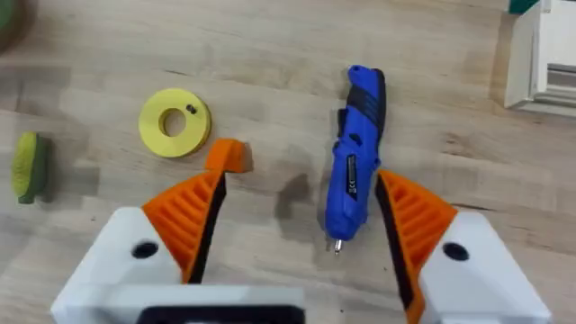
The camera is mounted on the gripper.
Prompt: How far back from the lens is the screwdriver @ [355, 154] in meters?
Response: 0.369

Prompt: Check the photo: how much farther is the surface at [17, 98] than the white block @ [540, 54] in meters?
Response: 0.110

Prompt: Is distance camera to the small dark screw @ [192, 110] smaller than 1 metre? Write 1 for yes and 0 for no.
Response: 1

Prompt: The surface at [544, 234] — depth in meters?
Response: 0.383

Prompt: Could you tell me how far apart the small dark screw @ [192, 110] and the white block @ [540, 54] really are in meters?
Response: 0.394

